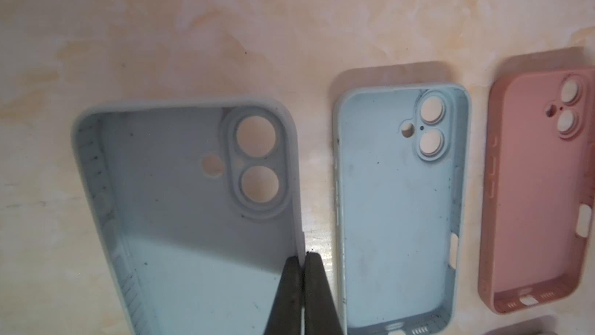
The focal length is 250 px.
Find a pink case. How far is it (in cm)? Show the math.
Pixel: (541, 172)
Opposite edges: (538, 303), (552, 70)
Size in pixels = √((552 - 538)² + (303 - 70)²) = 233 px
Real size ≈ 16.0 cm
Distance from the camera = focal length × real size / size in pixels = 250 × 16.0 / 233 = 17.2 cm
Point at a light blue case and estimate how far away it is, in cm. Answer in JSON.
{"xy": [400, 190], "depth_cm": 14.8}
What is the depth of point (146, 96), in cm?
11.7
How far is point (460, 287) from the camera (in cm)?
17.4
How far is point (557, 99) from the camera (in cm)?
15.5
